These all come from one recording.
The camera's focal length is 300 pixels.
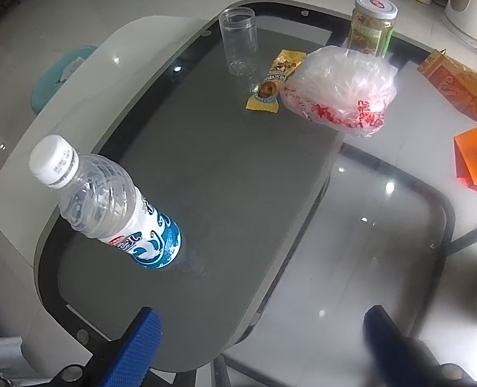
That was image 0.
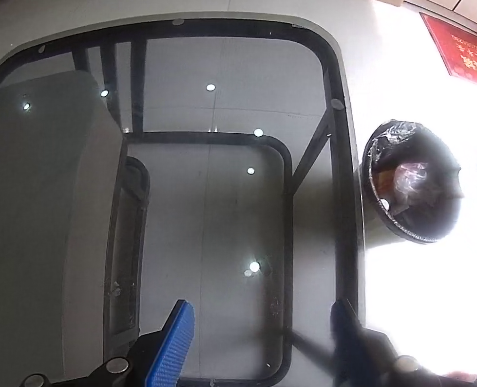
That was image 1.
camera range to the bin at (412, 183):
593 mm.
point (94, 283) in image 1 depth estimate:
453 mm.
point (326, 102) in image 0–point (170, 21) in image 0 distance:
491 mm.
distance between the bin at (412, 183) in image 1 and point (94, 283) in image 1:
678 mm.
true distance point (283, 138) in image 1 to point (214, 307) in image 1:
512 mm.
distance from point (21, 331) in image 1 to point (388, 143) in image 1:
750 mm.
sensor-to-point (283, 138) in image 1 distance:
869 mm.
